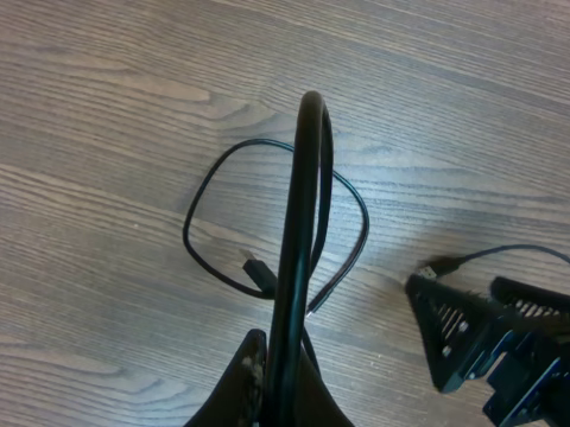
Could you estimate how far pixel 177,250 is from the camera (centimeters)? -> 37.3 cm
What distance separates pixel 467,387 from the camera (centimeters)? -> 39.2 cm
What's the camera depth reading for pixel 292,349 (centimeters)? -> 6.9 cm
